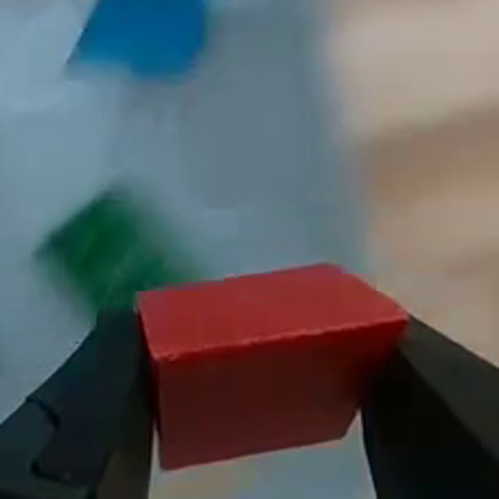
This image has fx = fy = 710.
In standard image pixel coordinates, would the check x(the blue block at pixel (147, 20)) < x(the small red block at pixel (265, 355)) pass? Yes.
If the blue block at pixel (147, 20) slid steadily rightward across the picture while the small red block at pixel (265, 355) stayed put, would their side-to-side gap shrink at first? Yes.
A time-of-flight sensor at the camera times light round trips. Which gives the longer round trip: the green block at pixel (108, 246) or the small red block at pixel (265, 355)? The green block.
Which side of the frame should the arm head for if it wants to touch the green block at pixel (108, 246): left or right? Left.
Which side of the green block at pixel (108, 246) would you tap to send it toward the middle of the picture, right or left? Left.
